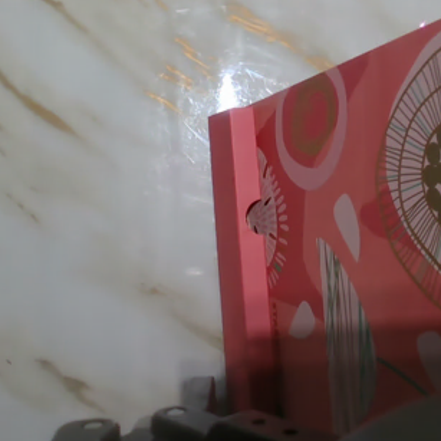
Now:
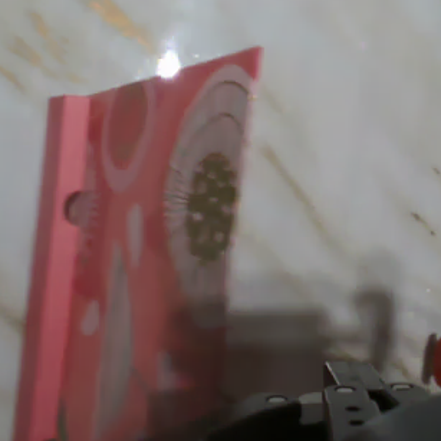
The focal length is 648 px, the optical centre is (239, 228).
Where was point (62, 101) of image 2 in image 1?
[225, 116]
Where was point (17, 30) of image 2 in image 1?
[167, 57]
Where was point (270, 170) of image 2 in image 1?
hidden
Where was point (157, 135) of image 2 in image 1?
[359, 120]
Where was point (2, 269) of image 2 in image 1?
[190, 290]
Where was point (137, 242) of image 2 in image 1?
[353, 232]
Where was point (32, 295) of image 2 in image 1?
[224, 311]
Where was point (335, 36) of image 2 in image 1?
out of view
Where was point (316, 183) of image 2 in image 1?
out of view
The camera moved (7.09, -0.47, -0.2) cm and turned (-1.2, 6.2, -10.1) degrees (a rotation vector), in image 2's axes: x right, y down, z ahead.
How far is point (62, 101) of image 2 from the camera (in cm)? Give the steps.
Same point in image 1: (225, 116)
Lens distortion: small
Corrected for the turn = (225, 116) rotated by (1.2, -6.2, 10.1) degrees = (176, 94)
Shift in x = 176 - 62 = 114 px
Pixels from centre = 176 - 239 = -63 px
Depth = (focal length * move right - pixels from centre * move ahead) / shift = (648 * 7.09 - (-63) * (-0.2)) / 114 = (4594.32 - 12.6) / 114 = 4581.72 / 114 = 40.2 cm
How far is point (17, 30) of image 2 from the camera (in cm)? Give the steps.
Same point in image 1: (167, 57)
Lens distortion: small
Corrected for the turn = (167, 57) rotated by (1.2, -6.2, 10.1) degrees = (128, 23)
Shift in x = 128 - 17 = 111 px
Pixels from centre = 128 - 239 = -111 px
Depth = (focal length * move right - pixels from centre * move ahead) / shift = (648 * 7.09 - (-111) * (-0.2)) / 111 = (4594.32 - 22.2) / 111 = 4572.12 / 111 = 41.2 cm
